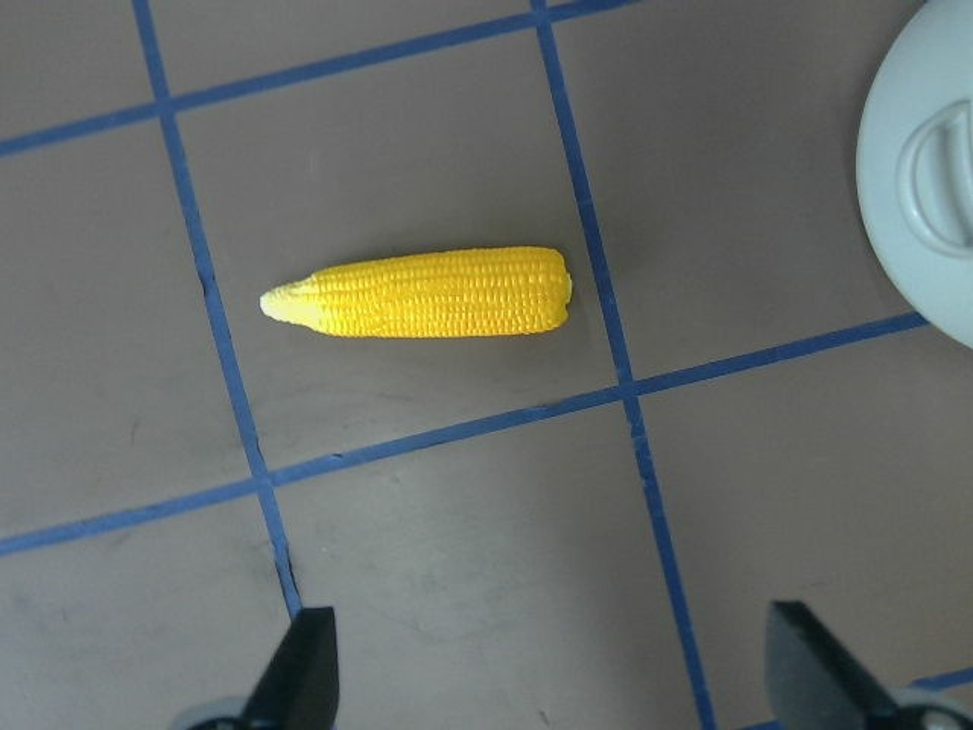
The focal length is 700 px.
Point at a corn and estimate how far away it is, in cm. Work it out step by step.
Position in the image: (478, 292)
Opposite edges: (260, 304), (570, 287)
Size in the image = sqrt((570 - 260)^2 + (304 - 287)^2) = 310 px
Physical size ≈ 18.2 cm
Depth = focal length * physical size / size in the image = 700 * 18.2 / 310 = 41.1 cm
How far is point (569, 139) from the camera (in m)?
0.437
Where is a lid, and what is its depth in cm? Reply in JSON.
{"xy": [917, 120], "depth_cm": 35.3}
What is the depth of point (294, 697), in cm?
11.6
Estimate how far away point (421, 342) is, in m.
0.443
